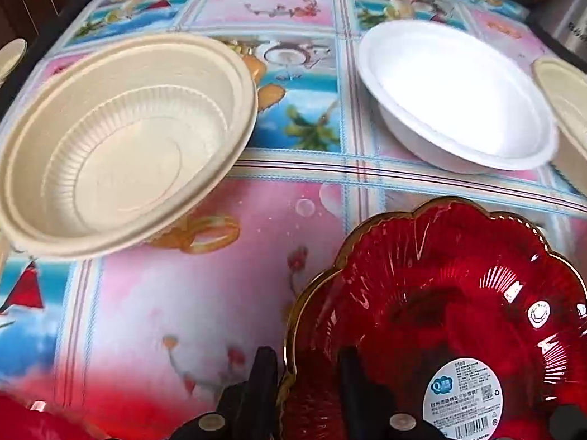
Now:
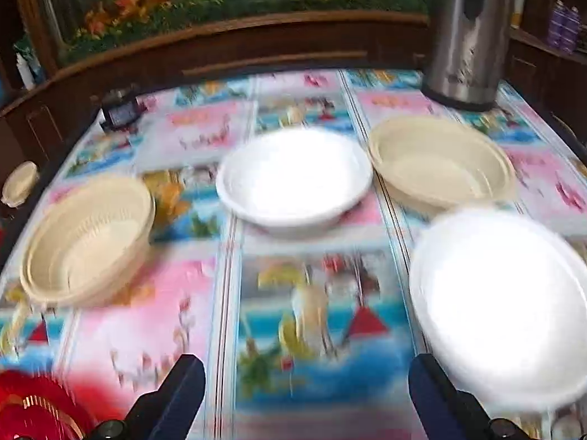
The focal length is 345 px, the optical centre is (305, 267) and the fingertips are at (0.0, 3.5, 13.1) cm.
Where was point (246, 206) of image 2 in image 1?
[401, 110]
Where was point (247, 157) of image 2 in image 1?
[389, 45]
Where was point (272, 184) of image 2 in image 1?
[426, 90]
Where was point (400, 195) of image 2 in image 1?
[570, 157]
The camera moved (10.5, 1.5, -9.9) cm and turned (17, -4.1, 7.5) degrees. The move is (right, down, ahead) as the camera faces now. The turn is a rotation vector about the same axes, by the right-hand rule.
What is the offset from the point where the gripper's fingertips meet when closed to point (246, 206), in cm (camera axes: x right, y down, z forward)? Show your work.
In image 1: (401, 110)
Lens distortion: noticeable, but triangulation still works here
Corrected for the turn = (401, 110) rotated by (-17, 4.1, -7.5) degrees = (405, 208)
Parallax in x = 405 − 246 = 159 px
Pixels from centre = 405 − 305 = 100 px
Depth = (focal length × move right − pixels from centre × move ahead) / parallax = (345 × 10.5 − 100 × (-9.9)) / 159 = (3622.5 − (-990)) / 159 = 4612.5 / 159 = 29.0 cm
Right of the camera ≈ -5.1 cm
Down from the camera ≈ -5.3 cm
From the fingertips = (right, down, depth) − fingertips = (-5.1, -5.3, 29.0) − (0.0, 3.5, 13.1) = (-5.1, -8.8, 15.9) cm
Between the fingers? no
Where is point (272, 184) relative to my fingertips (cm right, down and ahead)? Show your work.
In image 1: (426, 90)
Lens distortion: noticeable, but triangulation still works here
Corrected for the turn = (426, 90) rotated by (-17, 4.1, -7.5) degrees = (424, 188)
Parallax in x = 424 − 272 = 152 px
Pixels from centre = 424 − 305 = 119 px
Depth = (focal length × move right − pixels from centre × move ahead) / parallax = (345 × 10.5 − 119 × (-9.9)) / 152 = (3622.5 − (-1178.1)) / 152 = 4800.6 / 152 = 31.6 cm
Right of the camera ≈ -3.2 cm
Down from the camera ≈ -7.8 cm
From the fingertips = (right, down, depth) − fingertips = (-3.2, -7.8, 31.6) − (0.0, 3.5, 13.1) = (-3.2, -11.3, 18.5) cm
Between the fingers? no
